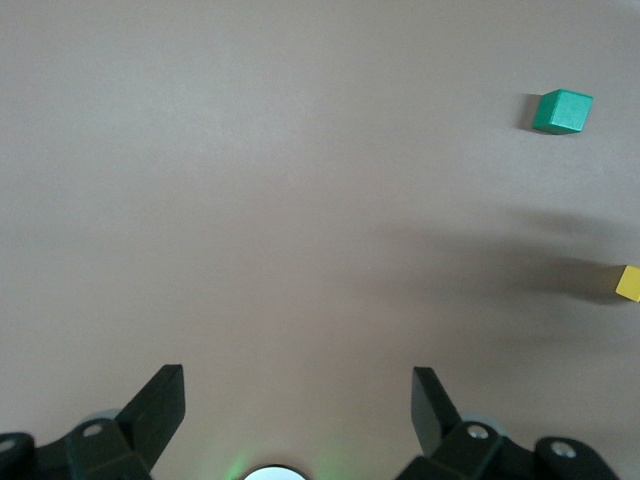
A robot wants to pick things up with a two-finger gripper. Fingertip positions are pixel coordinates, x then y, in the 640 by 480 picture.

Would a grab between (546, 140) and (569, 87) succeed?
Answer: Yes

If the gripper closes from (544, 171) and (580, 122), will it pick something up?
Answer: No

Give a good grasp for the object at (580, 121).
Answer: [[549, 85], [568, 141]]

